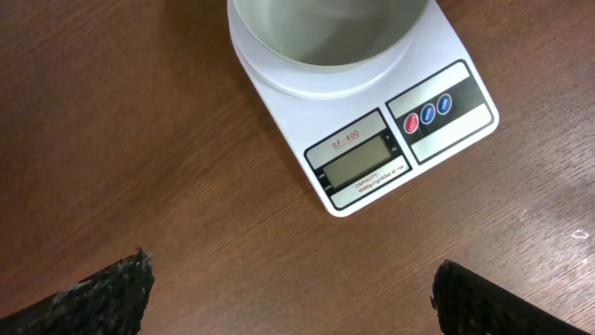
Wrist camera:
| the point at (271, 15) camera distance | 21.6 centimetres |
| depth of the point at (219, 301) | 26.0 centimetres |
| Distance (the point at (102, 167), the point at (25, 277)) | 12.4 centimetres |
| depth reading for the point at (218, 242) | 26.1 centimetres |
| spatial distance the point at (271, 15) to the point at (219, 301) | 23.4 centimetres |
